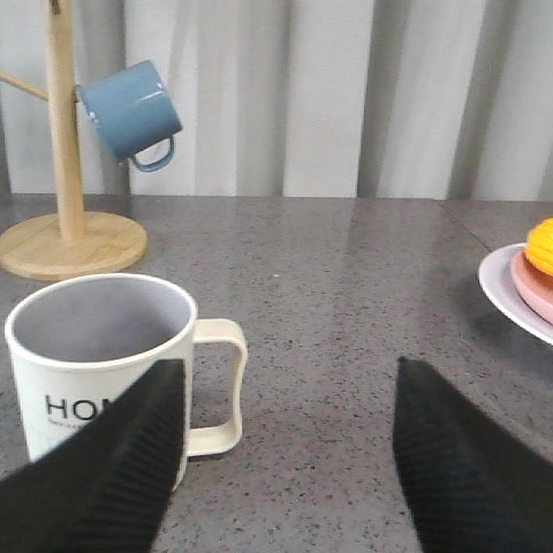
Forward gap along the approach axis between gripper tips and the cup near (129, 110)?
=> 0.390 metres
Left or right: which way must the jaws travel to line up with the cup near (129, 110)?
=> left
